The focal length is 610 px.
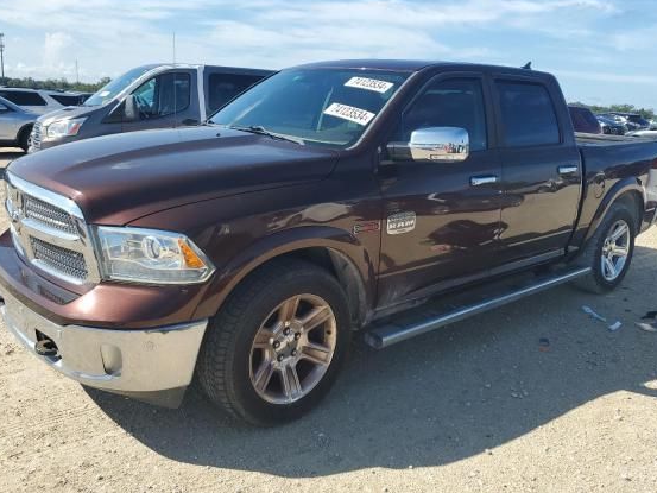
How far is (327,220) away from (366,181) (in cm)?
37

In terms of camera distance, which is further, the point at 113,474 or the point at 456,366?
the point at 456,366

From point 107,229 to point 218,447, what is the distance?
123 cm

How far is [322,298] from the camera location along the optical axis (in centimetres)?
324

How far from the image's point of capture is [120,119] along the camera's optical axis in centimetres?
919

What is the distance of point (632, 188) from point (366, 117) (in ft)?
10.9

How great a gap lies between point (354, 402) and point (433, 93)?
1985 millimetres

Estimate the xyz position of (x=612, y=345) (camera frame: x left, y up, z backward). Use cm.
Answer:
(-215, -74, -463)

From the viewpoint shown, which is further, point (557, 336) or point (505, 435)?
point (557, 336)

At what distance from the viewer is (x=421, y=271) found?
3.79 metres

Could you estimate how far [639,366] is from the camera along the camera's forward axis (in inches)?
169

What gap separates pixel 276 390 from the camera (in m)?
3.29

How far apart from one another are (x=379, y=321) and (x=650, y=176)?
368cm

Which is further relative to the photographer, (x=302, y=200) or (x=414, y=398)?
(x=414, y=398)

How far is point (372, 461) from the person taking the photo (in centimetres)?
305

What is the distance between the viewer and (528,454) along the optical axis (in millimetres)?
3169

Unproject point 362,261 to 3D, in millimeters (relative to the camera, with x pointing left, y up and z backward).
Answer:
(-192, -85, -3401)

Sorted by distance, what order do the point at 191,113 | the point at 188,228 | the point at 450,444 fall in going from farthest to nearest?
the point at 191,113
the point at 450,444
the point at 188,228

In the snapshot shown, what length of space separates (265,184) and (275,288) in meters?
0.51

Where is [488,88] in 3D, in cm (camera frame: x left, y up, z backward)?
(-114, 112, -431)

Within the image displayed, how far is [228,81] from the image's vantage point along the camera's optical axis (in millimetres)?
9818

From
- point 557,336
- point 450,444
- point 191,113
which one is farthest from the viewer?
point 191,113

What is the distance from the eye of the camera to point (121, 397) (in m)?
3.47
